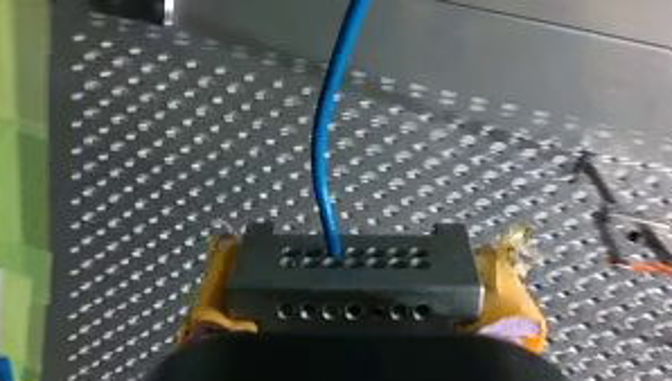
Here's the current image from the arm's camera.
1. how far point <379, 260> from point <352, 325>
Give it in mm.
approx. 13 mm
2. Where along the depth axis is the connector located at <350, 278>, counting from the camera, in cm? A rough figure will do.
approx. 12 cm
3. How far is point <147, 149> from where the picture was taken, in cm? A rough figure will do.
approx. 49 cm
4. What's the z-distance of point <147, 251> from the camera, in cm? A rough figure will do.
approx. 52 cm
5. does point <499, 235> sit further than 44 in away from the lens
no
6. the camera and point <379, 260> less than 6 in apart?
yes
